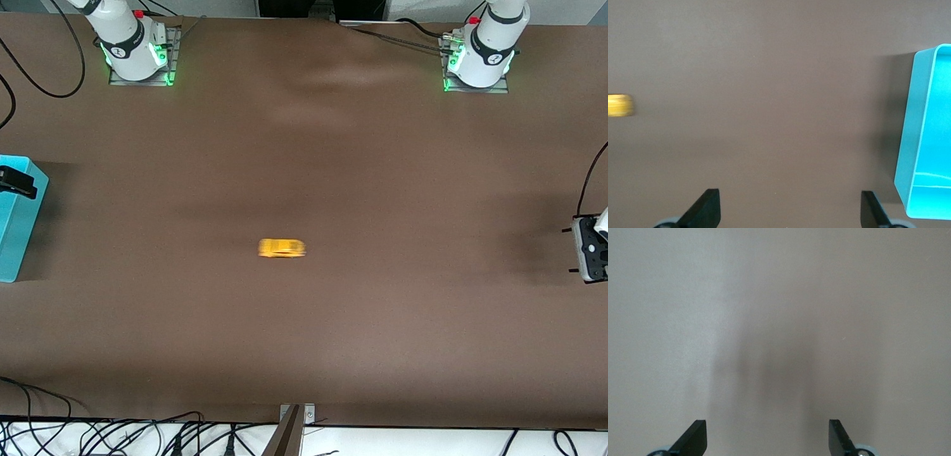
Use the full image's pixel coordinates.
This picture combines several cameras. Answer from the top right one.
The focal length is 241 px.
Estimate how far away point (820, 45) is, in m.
0.487
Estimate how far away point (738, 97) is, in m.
0.510
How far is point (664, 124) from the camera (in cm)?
52.4
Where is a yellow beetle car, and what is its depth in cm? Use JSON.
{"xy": [619, 106], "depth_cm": 50.2}
